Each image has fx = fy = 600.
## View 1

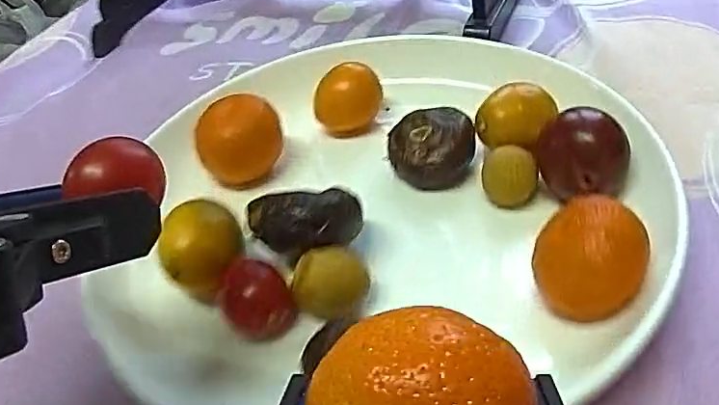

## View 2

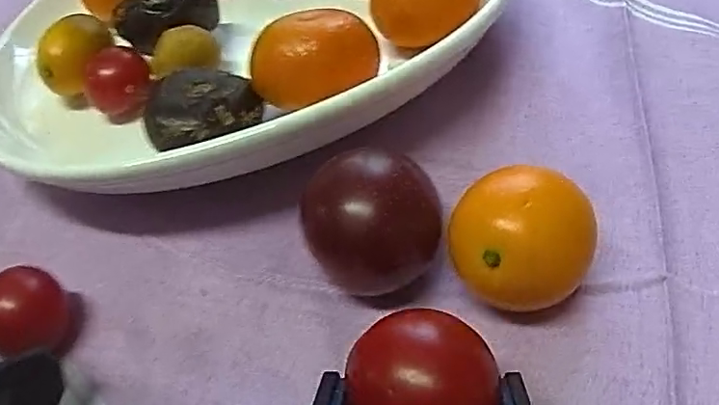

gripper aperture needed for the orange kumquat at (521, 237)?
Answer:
3.7 centimeters
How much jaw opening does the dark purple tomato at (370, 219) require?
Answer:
3.6 centimeters
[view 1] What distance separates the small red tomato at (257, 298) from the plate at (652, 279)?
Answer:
14.2 centimeters
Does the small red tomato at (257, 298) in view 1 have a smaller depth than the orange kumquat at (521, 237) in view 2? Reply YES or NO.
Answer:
NO
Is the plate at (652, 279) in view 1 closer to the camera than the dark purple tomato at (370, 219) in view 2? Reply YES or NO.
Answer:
NO
